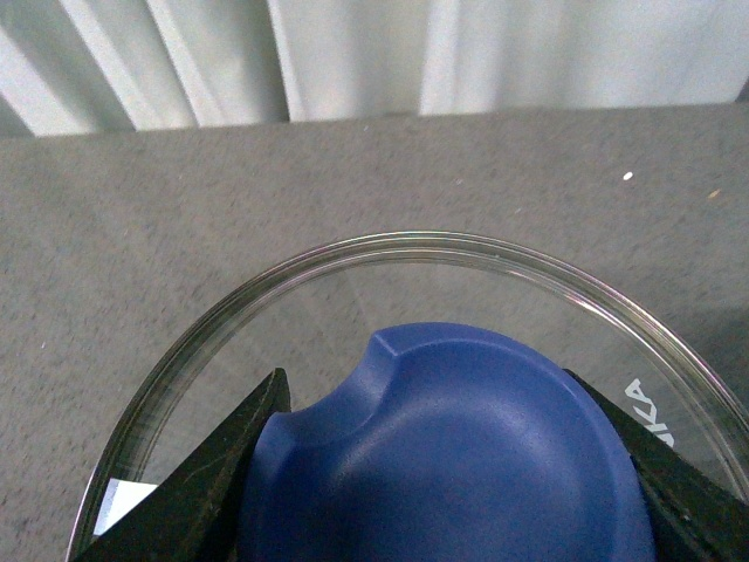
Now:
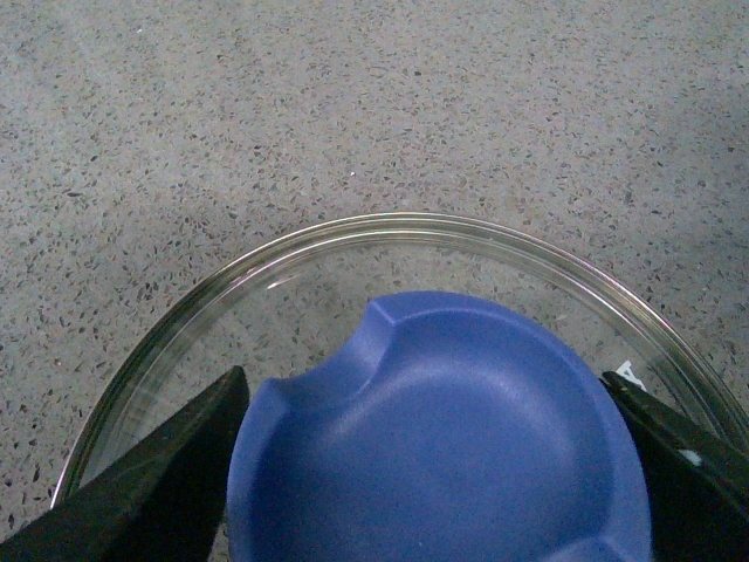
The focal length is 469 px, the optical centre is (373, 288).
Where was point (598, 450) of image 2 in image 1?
on the gripper
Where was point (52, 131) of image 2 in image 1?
hidden
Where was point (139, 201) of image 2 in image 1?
hidden
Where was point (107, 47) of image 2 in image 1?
hidden
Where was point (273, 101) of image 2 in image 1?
hidden
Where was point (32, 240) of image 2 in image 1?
hidden
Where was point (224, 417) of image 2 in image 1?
on the gripper
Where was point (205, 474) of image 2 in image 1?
on the gripper
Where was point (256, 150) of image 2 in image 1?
hidden
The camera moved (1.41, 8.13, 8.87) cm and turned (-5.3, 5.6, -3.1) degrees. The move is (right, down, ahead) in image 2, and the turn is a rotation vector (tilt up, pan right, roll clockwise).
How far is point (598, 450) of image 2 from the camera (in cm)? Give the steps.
Same point in image 1: it moves with the camera, so can't triangulate
Depth by eye ≈ 7.1 cm
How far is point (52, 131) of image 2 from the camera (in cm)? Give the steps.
Same point in image 1: hidden, so can't triangulate
Depth by eye ≈ 19.1 cm
